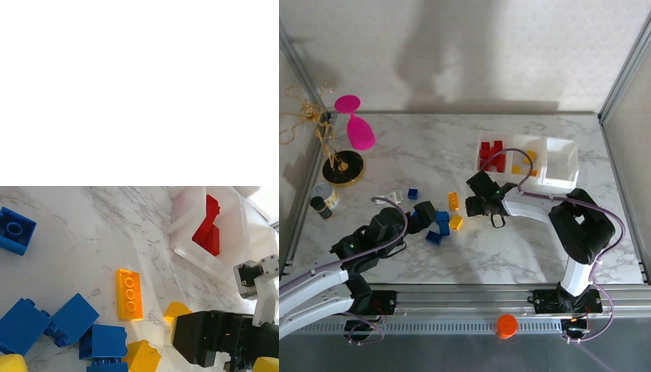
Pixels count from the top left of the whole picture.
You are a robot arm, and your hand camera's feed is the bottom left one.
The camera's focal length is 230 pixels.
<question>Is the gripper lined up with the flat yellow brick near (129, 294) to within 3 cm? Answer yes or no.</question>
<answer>no</answer>
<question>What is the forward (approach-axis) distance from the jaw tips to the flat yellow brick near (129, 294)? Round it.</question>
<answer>Roughly 18 cm.</answer>
